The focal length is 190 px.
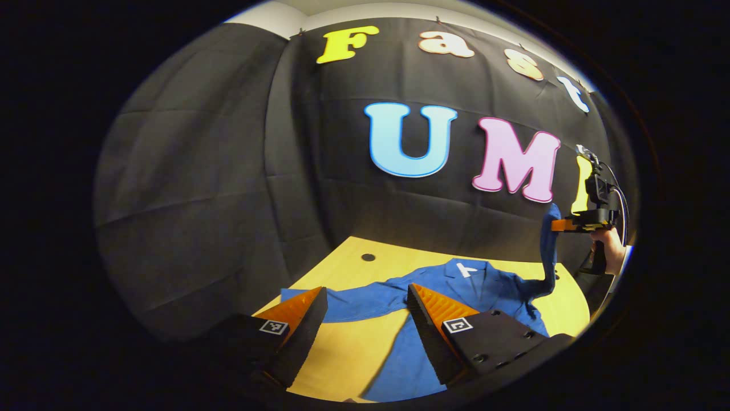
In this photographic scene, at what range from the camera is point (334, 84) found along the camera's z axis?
23.28 inches

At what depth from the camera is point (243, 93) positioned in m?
0.51

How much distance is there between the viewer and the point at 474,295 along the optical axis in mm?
437

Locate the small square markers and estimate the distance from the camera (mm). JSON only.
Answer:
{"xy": [274, 327], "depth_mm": 67}

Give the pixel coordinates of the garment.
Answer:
(411,353)

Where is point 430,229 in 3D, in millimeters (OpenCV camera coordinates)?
(262, 87, 700)

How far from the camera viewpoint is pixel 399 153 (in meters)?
0.63

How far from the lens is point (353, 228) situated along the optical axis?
84.0 centimetres

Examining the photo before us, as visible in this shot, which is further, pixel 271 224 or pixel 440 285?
pixel 271 224

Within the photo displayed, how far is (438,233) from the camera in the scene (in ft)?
2.27

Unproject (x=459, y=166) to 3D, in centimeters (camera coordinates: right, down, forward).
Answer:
(33.5, -17.7, 57.1)

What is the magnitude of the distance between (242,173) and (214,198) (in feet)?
0.57

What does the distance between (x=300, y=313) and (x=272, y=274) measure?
0.87m

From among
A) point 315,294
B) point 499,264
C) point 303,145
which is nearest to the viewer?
point 315,294

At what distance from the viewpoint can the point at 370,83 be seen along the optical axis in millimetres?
550

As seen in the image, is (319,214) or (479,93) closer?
(479,93)

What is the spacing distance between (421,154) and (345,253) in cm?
51.6

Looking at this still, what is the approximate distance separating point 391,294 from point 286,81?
3.578 ft

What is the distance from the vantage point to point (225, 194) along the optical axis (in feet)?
1.89

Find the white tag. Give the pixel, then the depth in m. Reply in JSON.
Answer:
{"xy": [466, 270], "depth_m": 0.580}
